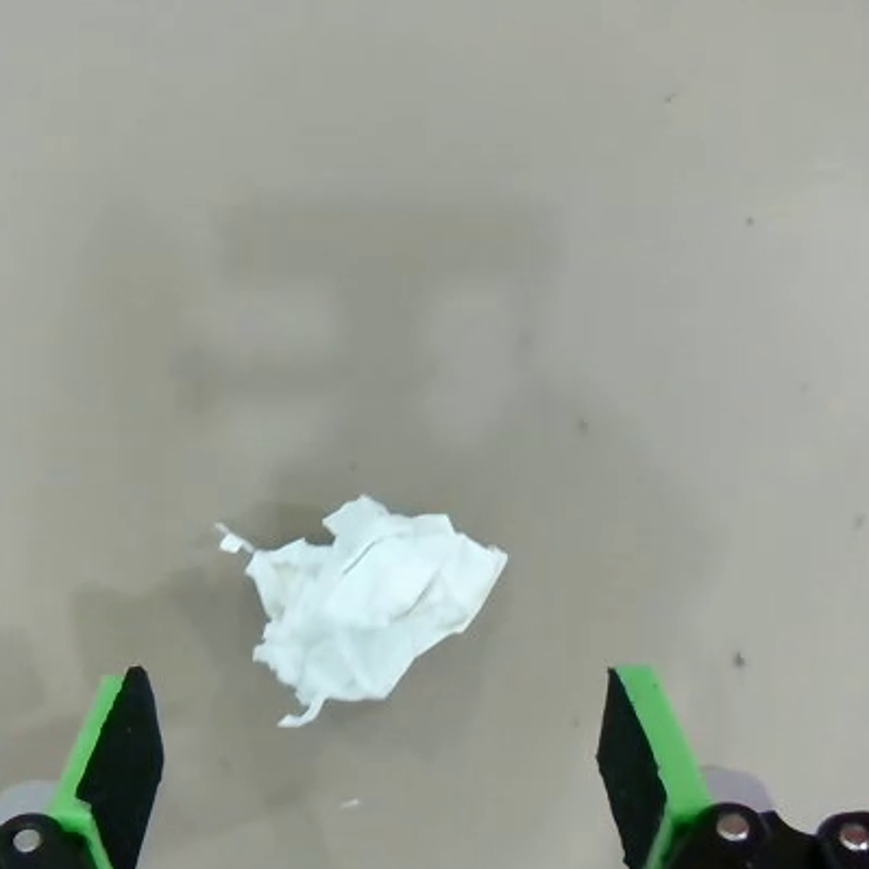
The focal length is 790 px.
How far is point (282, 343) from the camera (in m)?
0.183
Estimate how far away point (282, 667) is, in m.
0.171
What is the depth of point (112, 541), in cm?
18.8
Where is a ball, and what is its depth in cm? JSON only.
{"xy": [375, 600], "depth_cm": 16.2}
